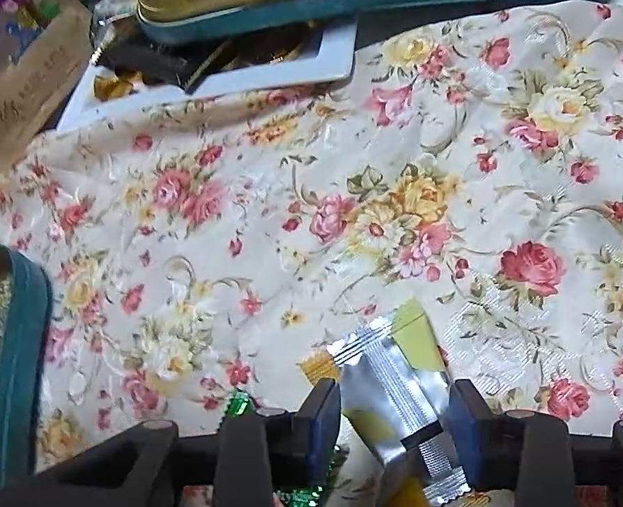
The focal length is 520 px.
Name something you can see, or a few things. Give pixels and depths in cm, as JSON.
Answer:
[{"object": "floral tablecloth", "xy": [559, 197], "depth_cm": 19.5}]

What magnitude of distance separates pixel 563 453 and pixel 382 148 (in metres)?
0.187

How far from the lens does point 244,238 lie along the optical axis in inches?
9.81

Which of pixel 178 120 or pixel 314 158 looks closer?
pixel 314 158

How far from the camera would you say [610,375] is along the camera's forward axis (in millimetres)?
162

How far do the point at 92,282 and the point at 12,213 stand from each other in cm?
12.0

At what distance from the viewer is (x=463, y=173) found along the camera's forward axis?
0.716 feet

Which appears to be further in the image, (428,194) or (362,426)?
(428,194)

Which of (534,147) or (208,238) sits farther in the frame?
(208,238)

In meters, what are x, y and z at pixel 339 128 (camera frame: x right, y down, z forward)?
(0.013, -0.062, 0.254)

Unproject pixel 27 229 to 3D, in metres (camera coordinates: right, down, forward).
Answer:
(-0.199, -0.017, 0.324)

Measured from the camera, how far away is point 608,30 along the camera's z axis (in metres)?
0.213

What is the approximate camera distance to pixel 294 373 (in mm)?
209

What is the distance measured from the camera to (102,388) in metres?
0.241

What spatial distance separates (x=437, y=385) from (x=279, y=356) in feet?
0.230

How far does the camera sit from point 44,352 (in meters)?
0.267

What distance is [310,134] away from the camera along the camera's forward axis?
0.260 m

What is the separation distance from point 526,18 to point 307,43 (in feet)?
0.406
